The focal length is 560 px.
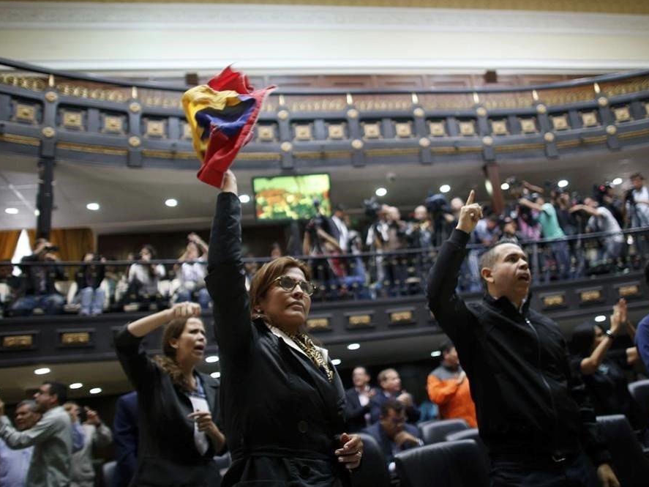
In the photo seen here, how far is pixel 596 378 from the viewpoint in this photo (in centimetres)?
381

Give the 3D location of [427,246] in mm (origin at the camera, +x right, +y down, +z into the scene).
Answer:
(1504, 43, 8081)

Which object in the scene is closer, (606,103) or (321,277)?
(321,277)

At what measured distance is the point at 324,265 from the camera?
7.94 meters

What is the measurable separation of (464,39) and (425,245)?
7809 mm

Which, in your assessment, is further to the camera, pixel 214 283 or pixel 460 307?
pixel 460 307

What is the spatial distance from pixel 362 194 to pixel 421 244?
3.69 metres

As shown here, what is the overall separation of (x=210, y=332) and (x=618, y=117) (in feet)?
28.5

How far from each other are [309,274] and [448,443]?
1.23 metres

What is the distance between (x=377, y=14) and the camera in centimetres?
1365

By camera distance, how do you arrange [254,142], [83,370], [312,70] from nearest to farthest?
[83,370]
[254,142]
[312,70]

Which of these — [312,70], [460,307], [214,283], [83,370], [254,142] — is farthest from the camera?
[312,70]

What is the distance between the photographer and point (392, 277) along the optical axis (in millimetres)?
7941

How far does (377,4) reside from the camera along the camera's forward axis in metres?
13.8

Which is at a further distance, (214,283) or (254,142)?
(254,142)

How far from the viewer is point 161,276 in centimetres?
793

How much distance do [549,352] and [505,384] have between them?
0.75 feet

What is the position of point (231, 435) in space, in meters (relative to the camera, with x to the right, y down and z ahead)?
(-0.26, 0.53, 1.59)

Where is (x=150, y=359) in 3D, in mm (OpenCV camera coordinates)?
(-725, 487, 2413)

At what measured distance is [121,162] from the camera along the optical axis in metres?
9.45

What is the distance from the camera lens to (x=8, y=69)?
1026 cm

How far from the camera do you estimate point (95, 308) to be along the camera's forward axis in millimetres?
6948

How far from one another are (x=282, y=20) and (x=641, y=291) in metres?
9.72
